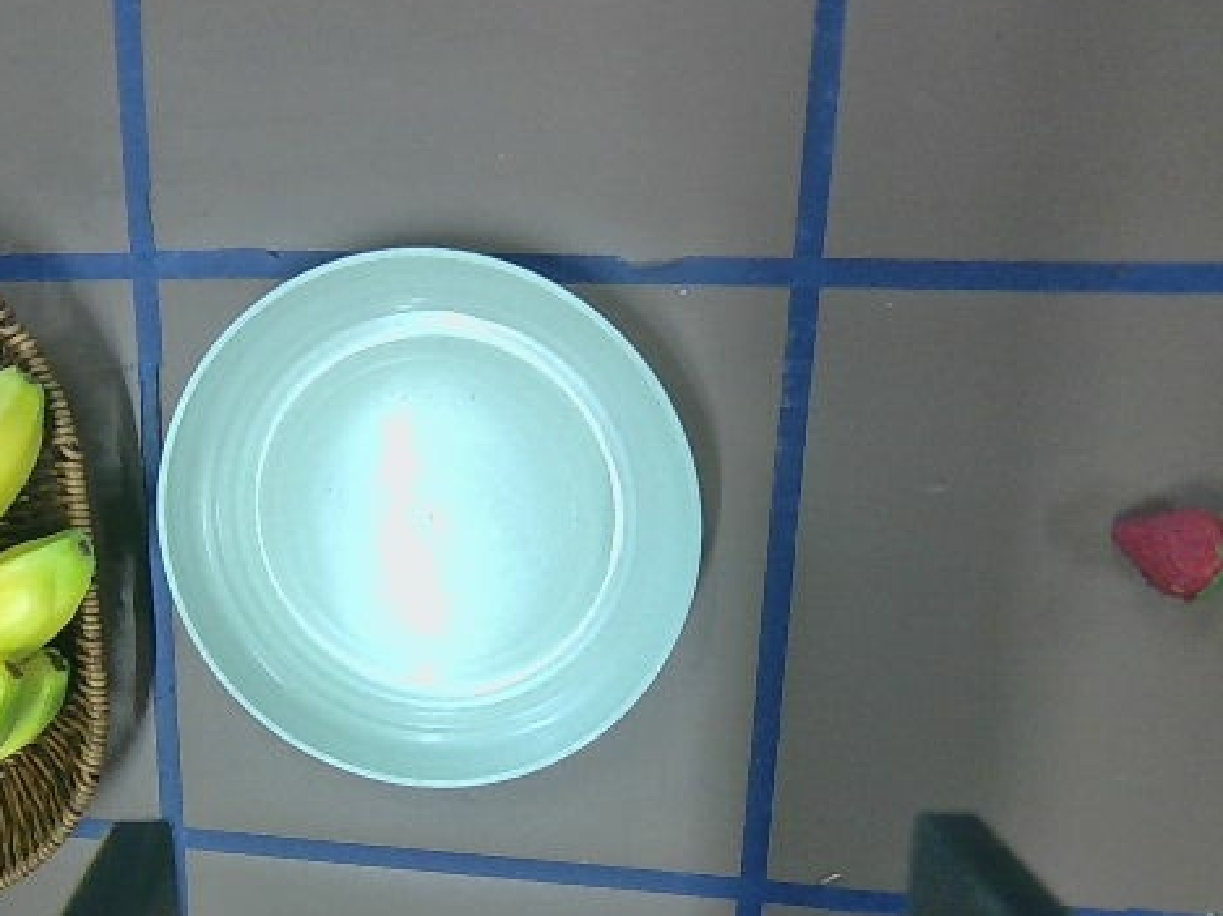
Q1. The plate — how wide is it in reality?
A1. Somewhere near 0.197 meters.

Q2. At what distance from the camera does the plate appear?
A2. The depth is 0.454 meters.

